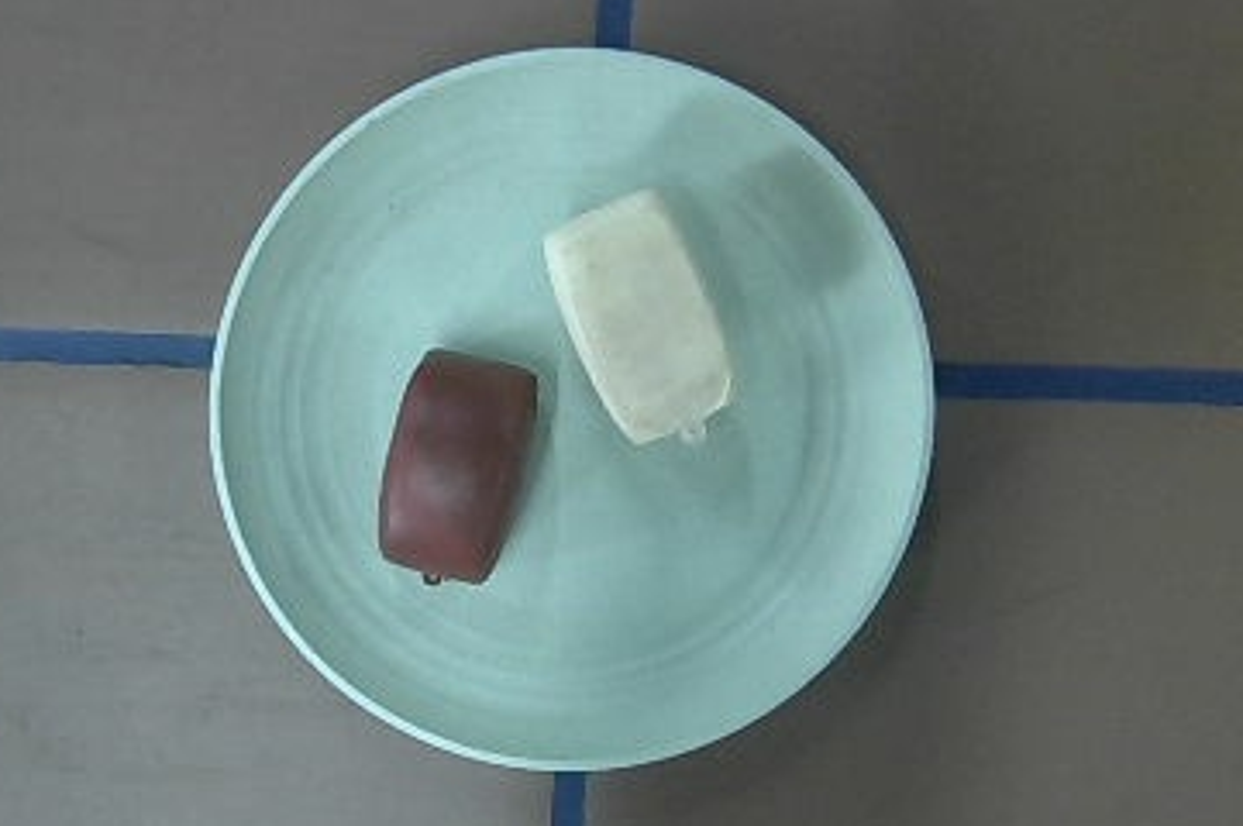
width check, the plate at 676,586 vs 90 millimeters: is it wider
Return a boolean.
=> True
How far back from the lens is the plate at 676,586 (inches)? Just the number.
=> 18.4
